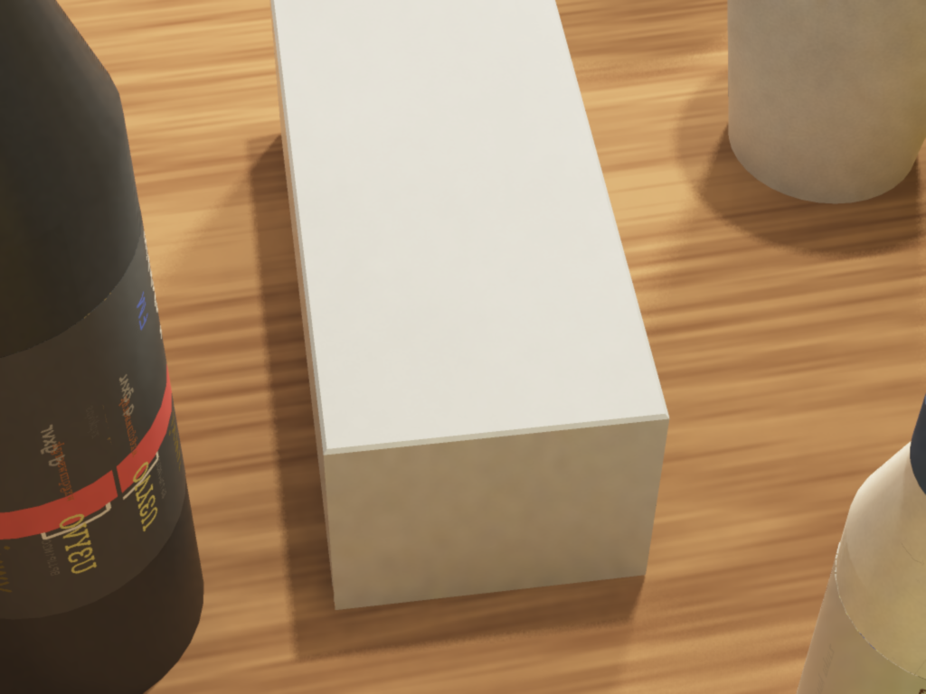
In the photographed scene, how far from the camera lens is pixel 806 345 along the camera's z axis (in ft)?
1.50

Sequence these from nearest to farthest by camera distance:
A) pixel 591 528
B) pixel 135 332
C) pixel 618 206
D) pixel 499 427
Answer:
pixel 135 332 → pixel 499 427 → pixel 591 528 → pixel 618 206

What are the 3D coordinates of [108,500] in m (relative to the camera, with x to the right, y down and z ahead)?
(-0.065, 0.028, 0.341)

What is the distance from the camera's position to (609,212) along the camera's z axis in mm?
405

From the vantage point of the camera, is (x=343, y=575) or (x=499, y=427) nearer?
(x=499, y=427)

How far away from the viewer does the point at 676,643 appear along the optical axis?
40.0 centimetres

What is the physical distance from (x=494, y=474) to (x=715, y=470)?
3.03 inches

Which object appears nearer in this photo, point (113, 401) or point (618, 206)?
point (113, 401)

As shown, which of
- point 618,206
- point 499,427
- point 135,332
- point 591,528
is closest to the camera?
point 135,332

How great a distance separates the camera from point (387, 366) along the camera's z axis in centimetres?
37.5

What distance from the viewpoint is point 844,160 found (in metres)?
0.47

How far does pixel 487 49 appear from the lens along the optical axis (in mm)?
440

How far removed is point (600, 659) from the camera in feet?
1.30

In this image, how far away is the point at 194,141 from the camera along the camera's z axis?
50.2 cm

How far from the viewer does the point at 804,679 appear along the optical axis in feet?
1.17

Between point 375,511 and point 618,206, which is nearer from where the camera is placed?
point 375,511

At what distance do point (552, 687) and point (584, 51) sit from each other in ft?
0.68

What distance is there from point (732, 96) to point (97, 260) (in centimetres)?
23.2

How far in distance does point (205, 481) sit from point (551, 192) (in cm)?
10.4

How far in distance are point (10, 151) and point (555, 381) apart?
13.3 centimetres

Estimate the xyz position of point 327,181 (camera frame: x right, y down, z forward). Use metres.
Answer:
(-0.030, -0.037, 0.410)

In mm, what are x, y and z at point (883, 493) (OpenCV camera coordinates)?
(71, 25, 311)

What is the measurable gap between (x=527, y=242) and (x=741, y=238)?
100 mm
